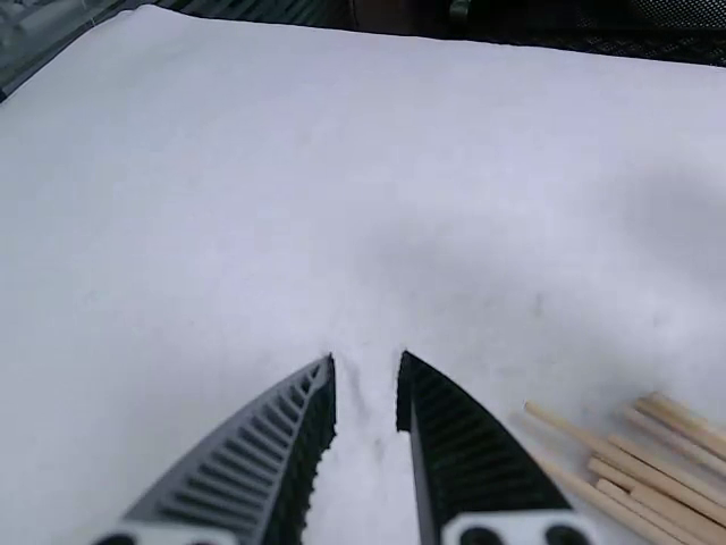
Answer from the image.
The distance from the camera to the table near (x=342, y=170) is 343 millimetres.
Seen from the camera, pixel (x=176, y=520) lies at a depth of 79 millimetres.
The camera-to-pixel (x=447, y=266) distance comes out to 281 millimetres.
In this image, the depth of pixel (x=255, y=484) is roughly 88 millimetres.
